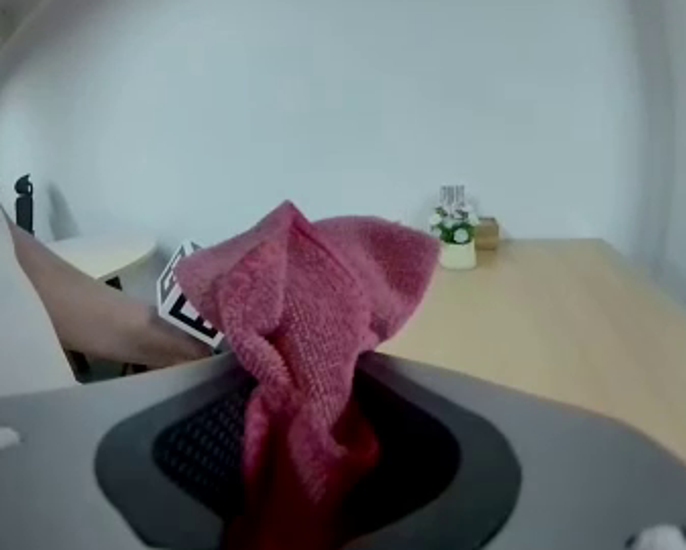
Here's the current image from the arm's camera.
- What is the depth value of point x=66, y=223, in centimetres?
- Roughly 193.2 centimetres.
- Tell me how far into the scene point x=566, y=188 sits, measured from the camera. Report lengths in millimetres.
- Roughly 928 millimetres.
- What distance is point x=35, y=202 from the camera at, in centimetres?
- Roughly 203.7 centimetres.
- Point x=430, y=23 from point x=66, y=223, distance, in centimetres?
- Roughly 286.1 centimetres.
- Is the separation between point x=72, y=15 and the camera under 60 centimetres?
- No.
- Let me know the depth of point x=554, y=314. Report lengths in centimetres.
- Roughly 61.7 centimetres.
